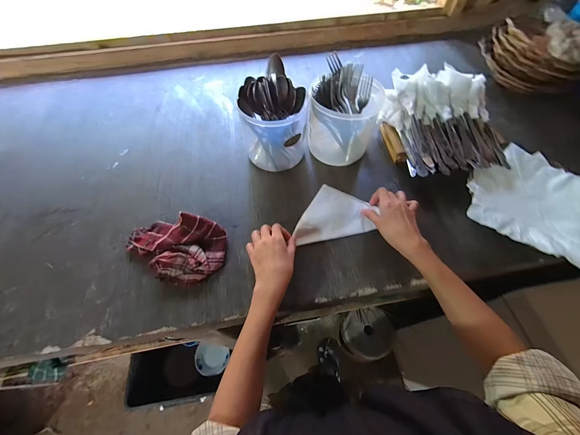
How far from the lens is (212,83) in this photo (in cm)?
72.6

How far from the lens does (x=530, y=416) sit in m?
0.238

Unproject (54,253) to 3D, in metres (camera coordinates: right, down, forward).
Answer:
(-0.442, 0.068, 0.459)

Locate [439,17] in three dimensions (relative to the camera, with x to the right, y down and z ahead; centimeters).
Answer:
(49.2, -65.8, 80.2)

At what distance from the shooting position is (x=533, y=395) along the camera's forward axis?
262mm

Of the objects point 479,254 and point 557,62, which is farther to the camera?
point 557,62

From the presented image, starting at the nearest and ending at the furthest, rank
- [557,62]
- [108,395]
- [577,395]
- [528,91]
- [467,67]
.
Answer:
[577,395], [557,62], [528,91], [467,67], [108,395]

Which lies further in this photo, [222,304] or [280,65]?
[280,65]

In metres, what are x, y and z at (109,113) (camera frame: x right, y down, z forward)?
(-0.491, -0.283, 0.663)

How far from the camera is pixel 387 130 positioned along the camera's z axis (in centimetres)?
56.9

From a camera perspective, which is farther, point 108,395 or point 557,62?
point 108,395

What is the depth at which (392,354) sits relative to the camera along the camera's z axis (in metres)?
1.192

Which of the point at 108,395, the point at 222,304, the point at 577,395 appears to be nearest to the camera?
the point at 577,395

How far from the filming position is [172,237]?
436 mm

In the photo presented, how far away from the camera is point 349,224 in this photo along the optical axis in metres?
0.482

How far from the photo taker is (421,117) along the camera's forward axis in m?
0.537

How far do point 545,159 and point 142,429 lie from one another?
5.482 feet

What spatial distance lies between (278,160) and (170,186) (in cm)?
24.4

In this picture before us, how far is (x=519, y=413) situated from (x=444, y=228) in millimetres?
304

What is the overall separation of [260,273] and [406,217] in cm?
26.1

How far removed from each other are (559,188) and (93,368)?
1873 mm

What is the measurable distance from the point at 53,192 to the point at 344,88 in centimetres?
66.2

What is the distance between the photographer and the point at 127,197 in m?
0.524
